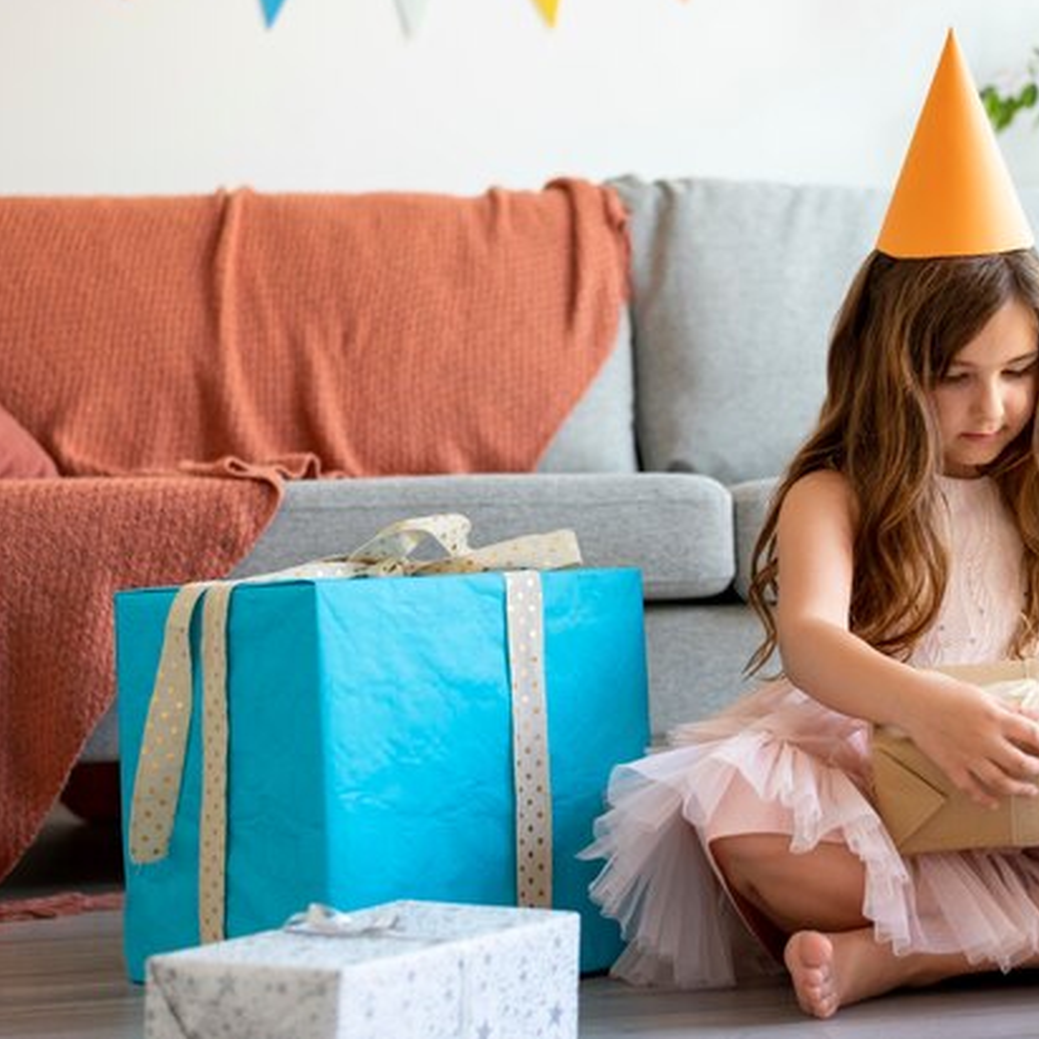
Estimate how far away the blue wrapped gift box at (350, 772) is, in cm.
146.7
